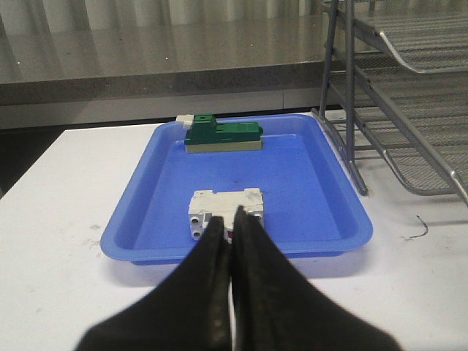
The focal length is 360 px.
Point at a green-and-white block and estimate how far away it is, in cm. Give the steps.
Pixel: (220, 135)
Edge pixels: (186, 133), (262, 133)
Apparent size = 262 - 186 = 76 px
Physical size ≈ 11.5 cm
Depth = focal length * physical size / apparent size = 360 * 11.5 / 76 = 54.5 cm
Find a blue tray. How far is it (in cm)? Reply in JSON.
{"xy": [241, 183], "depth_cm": 47.1}
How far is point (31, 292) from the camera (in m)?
0.332
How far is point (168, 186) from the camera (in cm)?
47.4
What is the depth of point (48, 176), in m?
0.526
